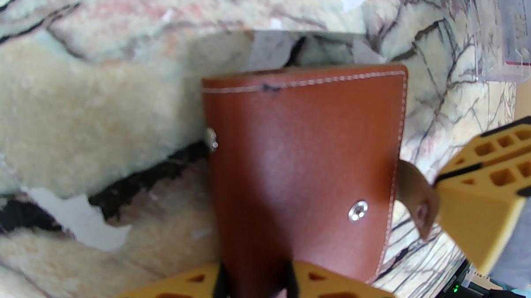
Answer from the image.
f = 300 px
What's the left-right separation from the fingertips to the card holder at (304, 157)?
right: 0.7 inches
